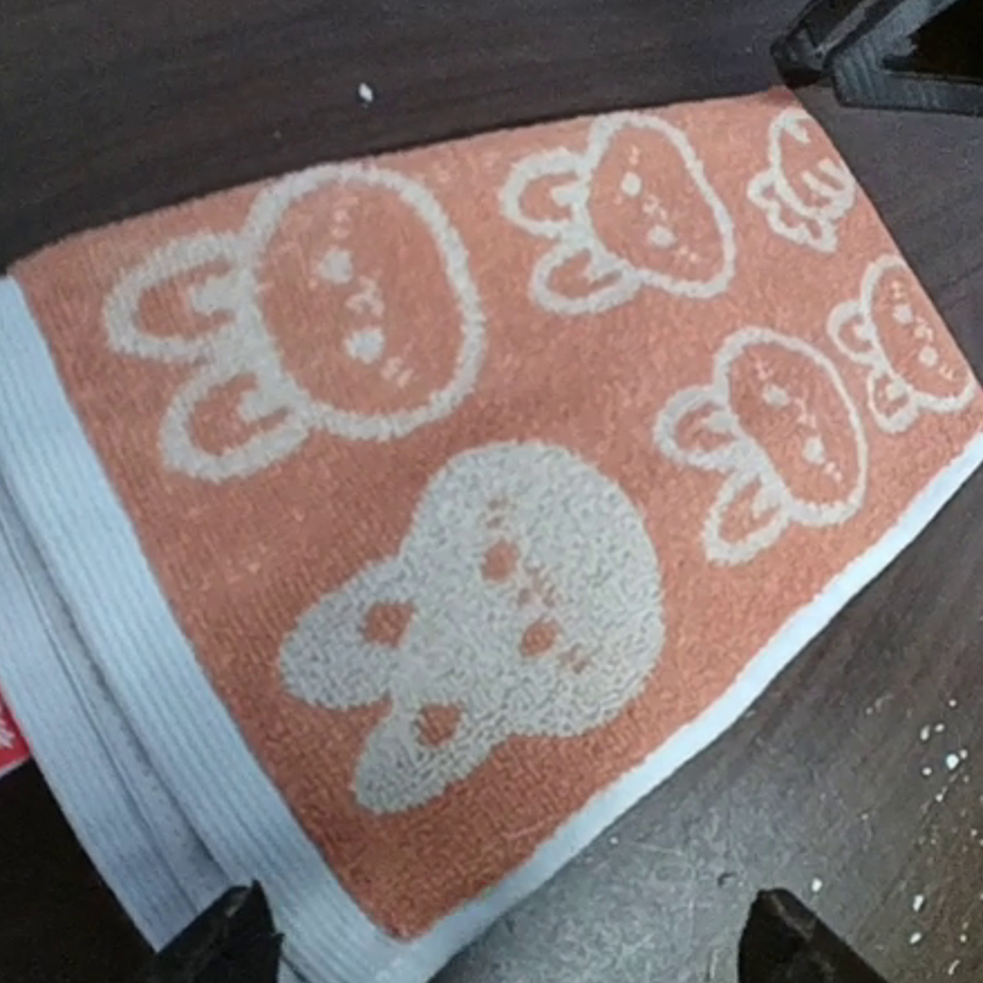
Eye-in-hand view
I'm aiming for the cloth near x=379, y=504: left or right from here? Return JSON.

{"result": "left"}

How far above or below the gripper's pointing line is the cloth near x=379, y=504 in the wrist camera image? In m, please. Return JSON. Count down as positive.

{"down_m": -0.045}

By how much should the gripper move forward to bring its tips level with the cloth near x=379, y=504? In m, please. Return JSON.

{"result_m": 0.044}

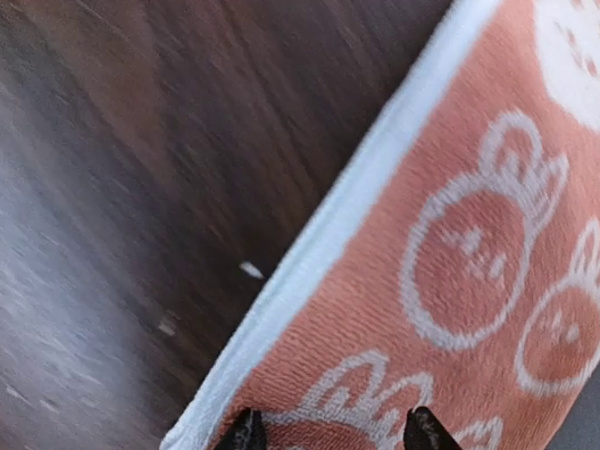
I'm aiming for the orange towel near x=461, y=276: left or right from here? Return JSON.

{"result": "right"}

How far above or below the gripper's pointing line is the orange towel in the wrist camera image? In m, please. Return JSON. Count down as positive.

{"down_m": -0.031}

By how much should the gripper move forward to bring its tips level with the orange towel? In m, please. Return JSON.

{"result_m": 0.025}

